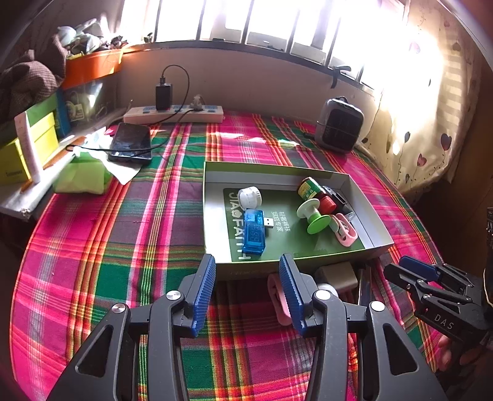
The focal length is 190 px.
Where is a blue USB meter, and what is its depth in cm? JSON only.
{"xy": [254, 242], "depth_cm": 18.4}
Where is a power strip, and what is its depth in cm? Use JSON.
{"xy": [148, 114], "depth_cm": 36.4}
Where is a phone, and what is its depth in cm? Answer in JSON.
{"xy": [131, 137], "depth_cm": 28.4}
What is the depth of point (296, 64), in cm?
44.2
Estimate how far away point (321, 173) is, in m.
0.278
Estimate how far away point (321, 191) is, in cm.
24.0
